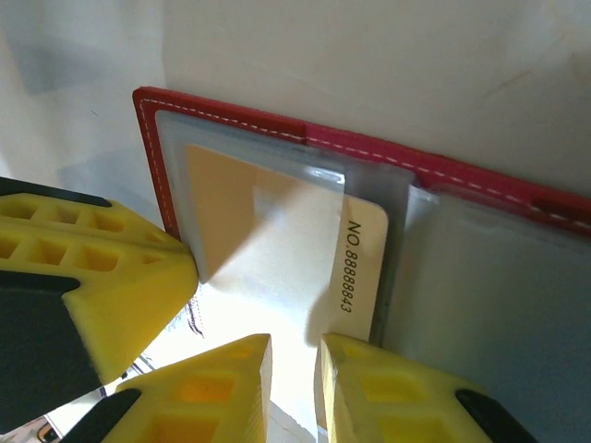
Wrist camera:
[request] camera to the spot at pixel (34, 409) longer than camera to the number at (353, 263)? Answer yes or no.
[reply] yes
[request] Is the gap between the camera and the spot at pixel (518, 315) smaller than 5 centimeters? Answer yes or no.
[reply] no
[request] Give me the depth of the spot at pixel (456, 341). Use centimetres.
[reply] 7.1
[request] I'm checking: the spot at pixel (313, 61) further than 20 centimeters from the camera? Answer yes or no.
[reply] no
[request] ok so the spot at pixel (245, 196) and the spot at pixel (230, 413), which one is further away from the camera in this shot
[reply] spot at pixel (245, 196)
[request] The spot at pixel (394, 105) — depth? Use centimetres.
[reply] 6.3
